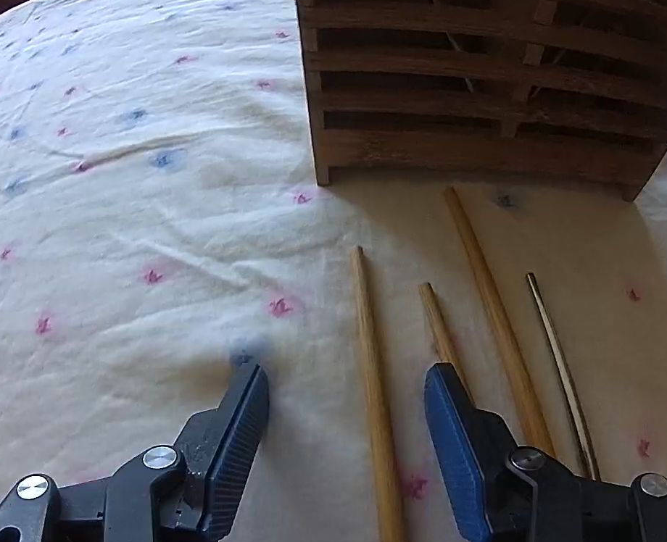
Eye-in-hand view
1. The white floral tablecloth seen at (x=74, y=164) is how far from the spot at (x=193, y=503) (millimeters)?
171 millimeters
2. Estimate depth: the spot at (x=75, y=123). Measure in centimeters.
19.5 centimeters
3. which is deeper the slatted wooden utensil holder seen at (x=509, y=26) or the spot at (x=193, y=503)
The slatted wooden utensil holder seen at (x=509, y=26)
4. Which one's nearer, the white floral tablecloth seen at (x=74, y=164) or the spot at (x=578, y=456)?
The spot at (x=578, y=456)
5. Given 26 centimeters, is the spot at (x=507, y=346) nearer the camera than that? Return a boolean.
True
